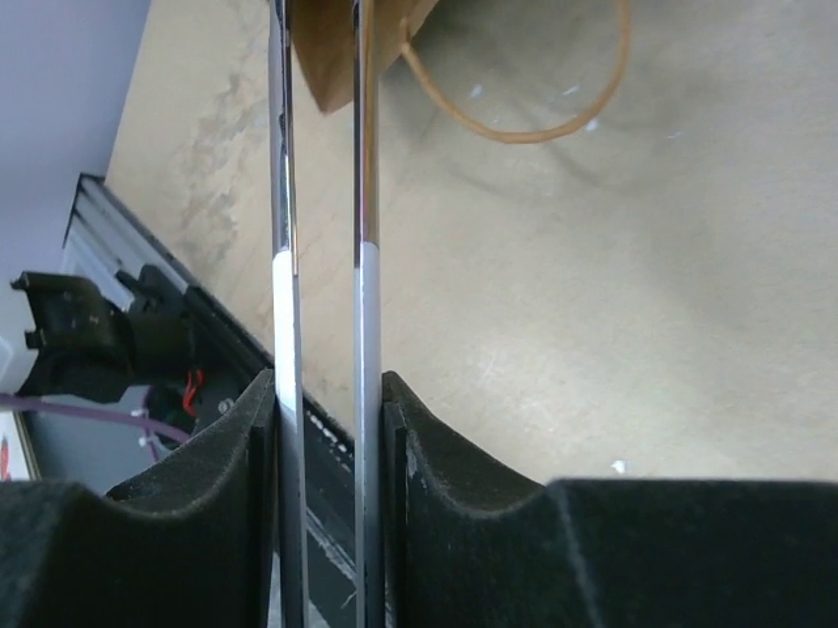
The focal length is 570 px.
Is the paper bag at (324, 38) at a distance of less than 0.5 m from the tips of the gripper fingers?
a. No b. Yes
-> b
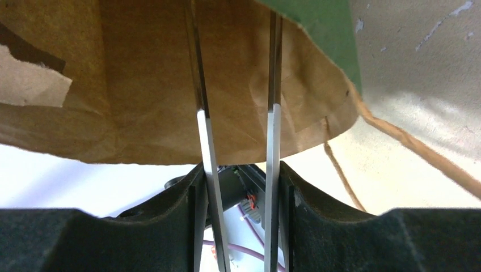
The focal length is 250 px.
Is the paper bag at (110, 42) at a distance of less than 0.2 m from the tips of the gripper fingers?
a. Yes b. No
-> a
